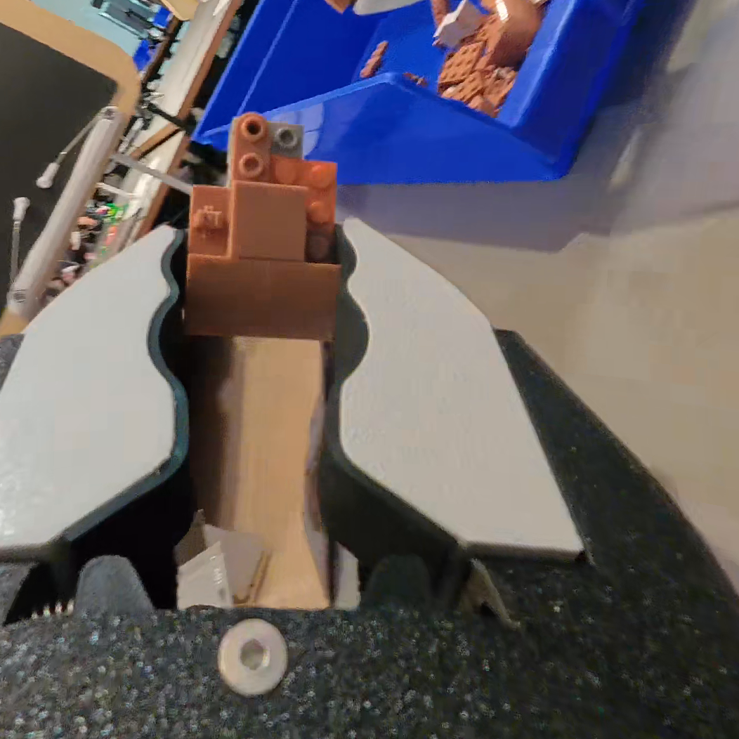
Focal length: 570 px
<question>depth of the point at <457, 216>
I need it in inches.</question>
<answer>12.1 inches</answer>
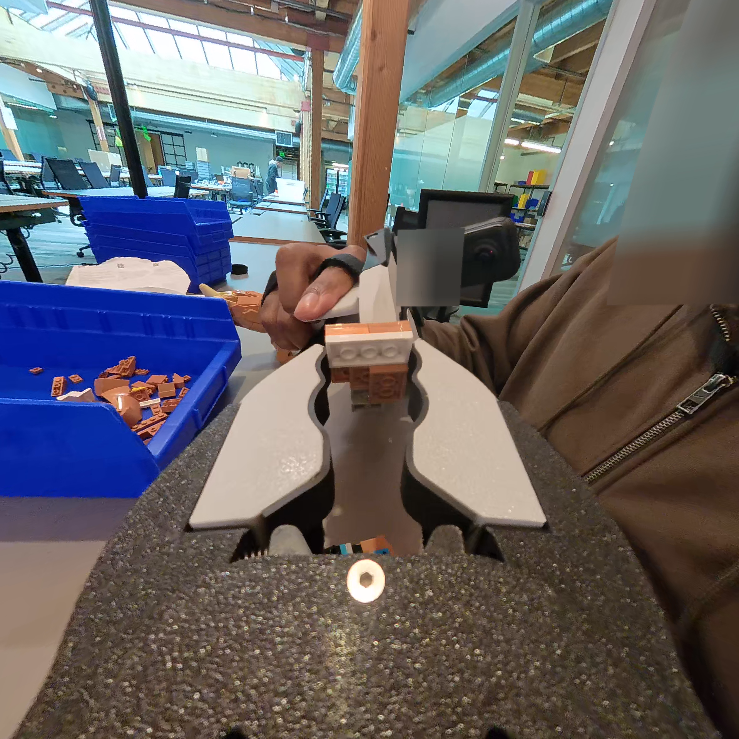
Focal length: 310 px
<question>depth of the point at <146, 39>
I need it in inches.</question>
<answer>188.5 inches</answer>
